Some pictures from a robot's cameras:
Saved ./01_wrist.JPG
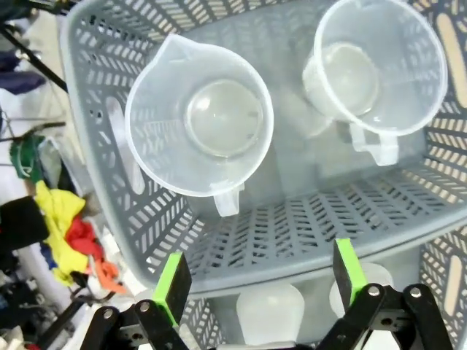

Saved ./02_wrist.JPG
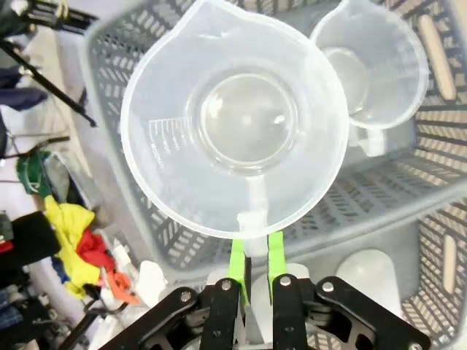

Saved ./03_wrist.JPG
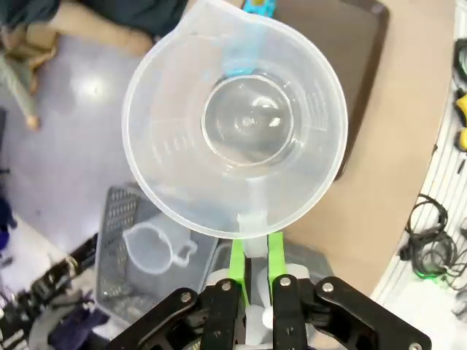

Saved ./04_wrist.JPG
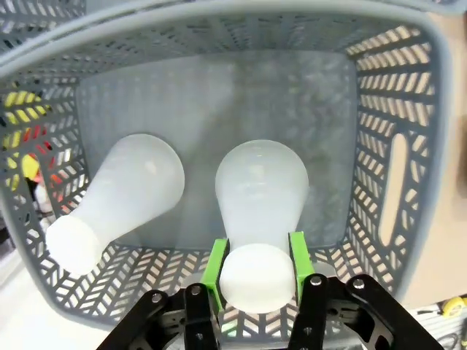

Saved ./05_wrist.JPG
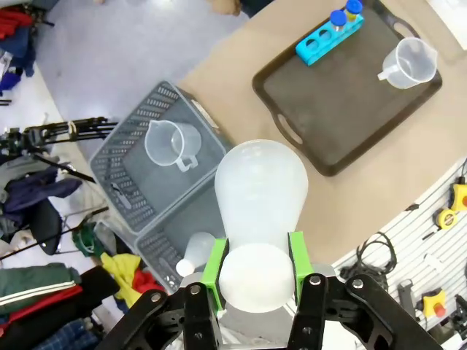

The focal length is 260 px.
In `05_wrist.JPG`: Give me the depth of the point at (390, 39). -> 19.3 inches.
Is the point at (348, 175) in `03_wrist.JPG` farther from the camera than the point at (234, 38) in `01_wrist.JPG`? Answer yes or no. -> Yes.
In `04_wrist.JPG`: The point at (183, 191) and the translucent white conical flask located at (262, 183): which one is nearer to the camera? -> The translucent white conical flask located at (262, 183).
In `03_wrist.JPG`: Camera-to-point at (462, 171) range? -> 21.4 inches.
